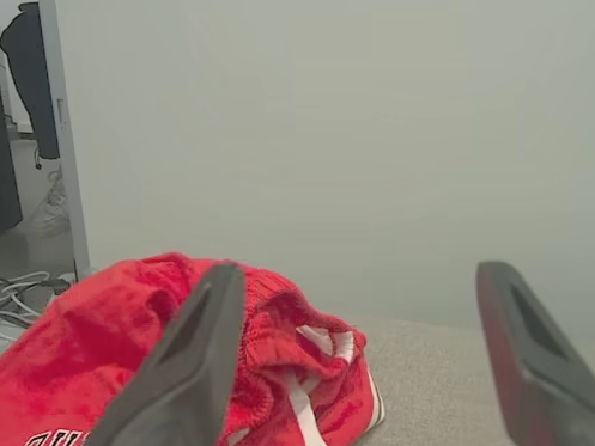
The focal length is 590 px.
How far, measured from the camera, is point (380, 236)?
77.7 cm

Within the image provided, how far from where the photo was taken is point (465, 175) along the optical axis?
71.6cm

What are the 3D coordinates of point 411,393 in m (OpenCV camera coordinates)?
(0.076, 0.116, 0.397)

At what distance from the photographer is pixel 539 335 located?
0.08 m

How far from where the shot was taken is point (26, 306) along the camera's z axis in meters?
1.48

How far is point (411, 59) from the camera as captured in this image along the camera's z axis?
69.3 cm

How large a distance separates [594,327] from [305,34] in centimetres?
51.7

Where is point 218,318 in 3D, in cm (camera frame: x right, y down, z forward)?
(-1.2, 1.4, 9.2)

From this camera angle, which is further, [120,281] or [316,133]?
[316,133]

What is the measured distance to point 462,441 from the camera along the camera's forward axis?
34.7 cm

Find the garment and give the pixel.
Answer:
(85, 405)

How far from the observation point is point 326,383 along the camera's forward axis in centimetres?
36.0

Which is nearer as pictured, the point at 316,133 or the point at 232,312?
the point at 232,312

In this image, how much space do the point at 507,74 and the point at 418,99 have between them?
0.355ft

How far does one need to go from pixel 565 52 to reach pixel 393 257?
0.33m

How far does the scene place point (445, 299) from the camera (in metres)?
0.78

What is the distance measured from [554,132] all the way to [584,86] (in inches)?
2.41

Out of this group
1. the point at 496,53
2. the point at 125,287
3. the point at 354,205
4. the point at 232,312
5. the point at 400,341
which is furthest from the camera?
the point at 354,205
